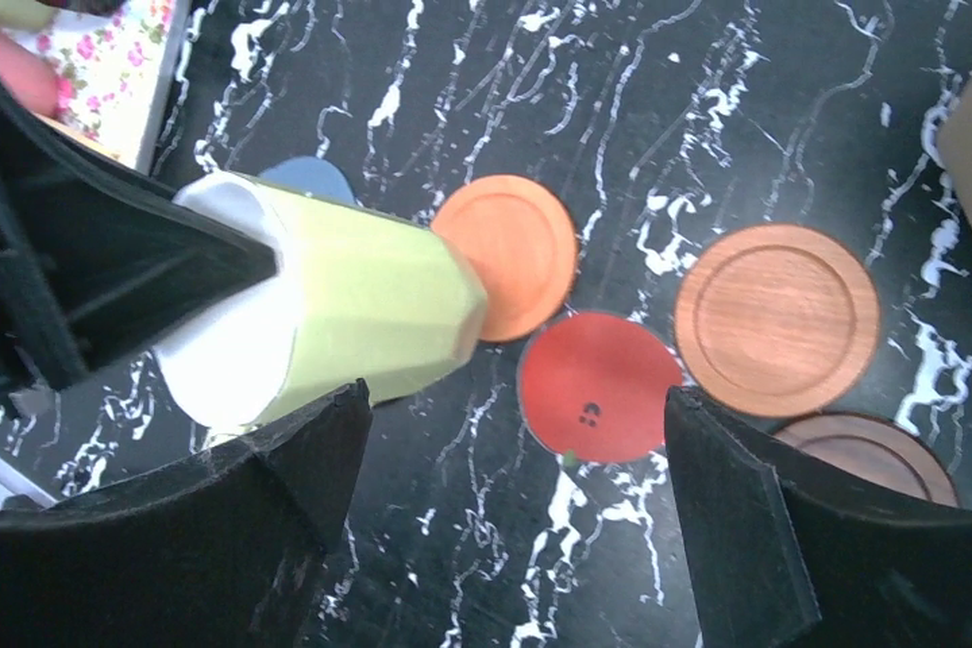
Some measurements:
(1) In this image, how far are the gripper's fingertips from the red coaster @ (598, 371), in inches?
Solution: 6.1 inches.
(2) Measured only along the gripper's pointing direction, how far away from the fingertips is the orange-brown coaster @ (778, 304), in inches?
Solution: 3.9 inches.
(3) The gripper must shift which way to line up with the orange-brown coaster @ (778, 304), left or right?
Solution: Right.
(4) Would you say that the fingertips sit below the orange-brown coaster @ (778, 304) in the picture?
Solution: Yes.
